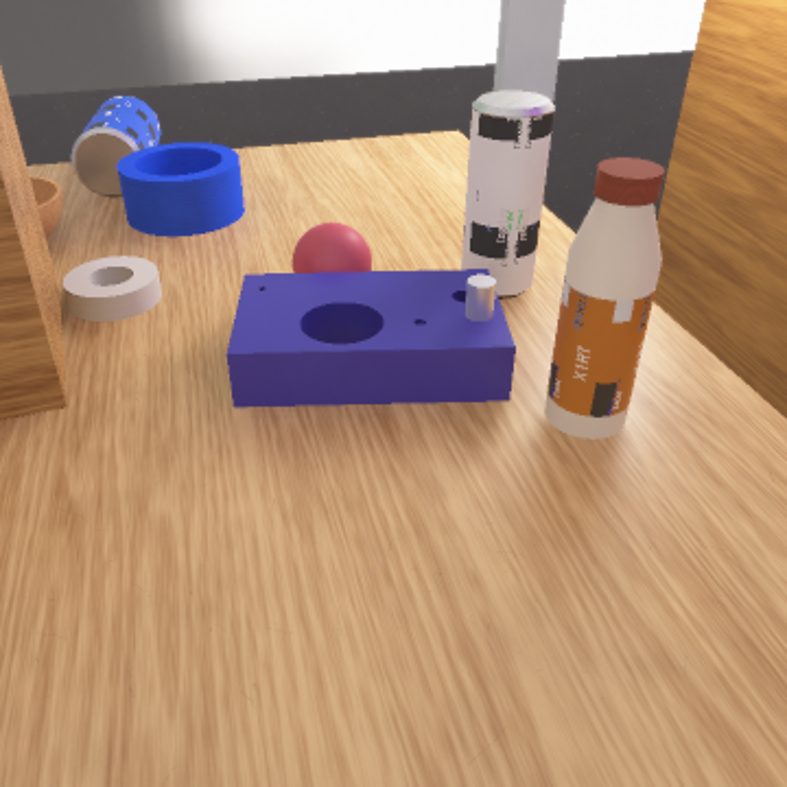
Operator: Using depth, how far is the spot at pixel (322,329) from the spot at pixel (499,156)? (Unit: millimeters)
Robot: 160 mm.
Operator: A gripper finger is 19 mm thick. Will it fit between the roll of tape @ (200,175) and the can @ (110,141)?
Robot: No.
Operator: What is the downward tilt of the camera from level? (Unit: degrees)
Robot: 35°.
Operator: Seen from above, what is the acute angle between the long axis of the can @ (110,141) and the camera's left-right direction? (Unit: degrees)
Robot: 83°.
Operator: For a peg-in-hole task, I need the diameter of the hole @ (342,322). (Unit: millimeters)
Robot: 50 mm.
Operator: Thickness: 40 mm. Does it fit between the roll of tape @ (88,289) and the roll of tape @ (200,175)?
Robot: Yes.
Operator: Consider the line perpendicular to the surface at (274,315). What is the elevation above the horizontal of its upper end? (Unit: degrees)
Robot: 90°.
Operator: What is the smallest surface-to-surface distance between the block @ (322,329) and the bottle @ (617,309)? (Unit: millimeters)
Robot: 20 mm.
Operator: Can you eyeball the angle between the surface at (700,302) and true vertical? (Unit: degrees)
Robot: 0°.
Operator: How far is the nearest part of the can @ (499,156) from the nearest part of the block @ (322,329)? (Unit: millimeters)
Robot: 25 mm.
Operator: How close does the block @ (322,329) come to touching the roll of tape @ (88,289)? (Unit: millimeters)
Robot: 76 mm.
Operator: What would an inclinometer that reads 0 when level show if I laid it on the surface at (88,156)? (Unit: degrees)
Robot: 89°.
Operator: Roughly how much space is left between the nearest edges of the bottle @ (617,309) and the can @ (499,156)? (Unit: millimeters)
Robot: 117 mm.
